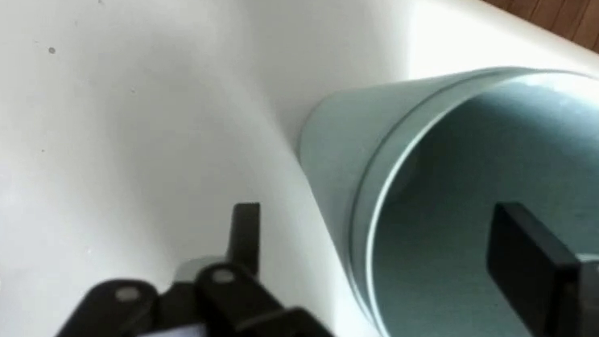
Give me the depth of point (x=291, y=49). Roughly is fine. around 27 cm
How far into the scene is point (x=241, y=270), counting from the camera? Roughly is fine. around 12 cm
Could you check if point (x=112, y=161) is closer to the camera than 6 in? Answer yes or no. no
